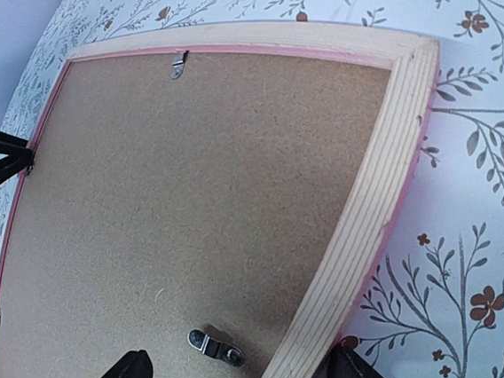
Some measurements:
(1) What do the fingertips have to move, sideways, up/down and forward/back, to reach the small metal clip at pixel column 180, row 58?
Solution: 3.3 cm left / 10.1 cm up / 12.7 cm forward
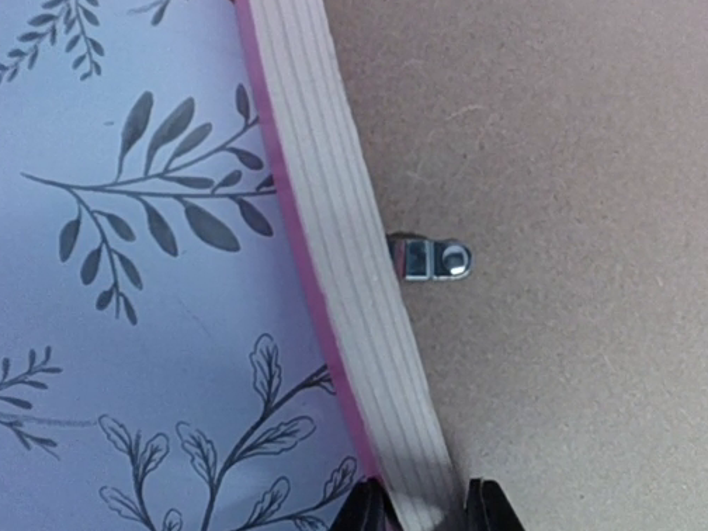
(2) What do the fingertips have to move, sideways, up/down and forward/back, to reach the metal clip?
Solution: 0.1 cm left / 4.5 cm up / 2.6 cm forward
